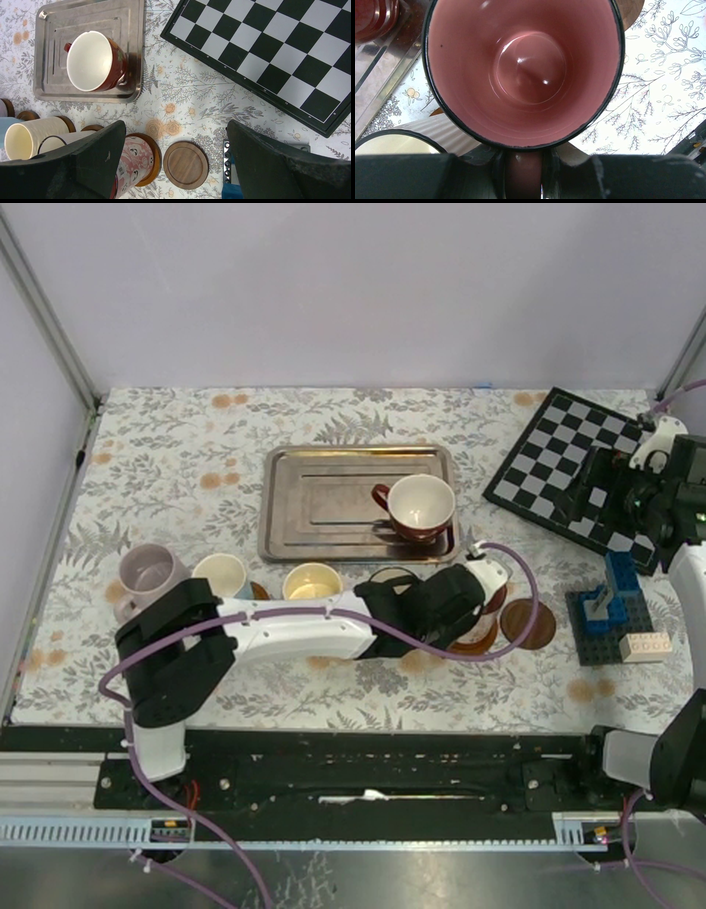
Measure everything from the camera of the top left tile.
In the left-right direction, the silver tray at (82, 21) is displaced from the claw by 9 in to the left.
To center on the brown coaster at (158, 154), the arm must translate left.
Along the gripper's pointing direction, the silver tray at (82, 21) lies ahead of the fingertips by 14 in.
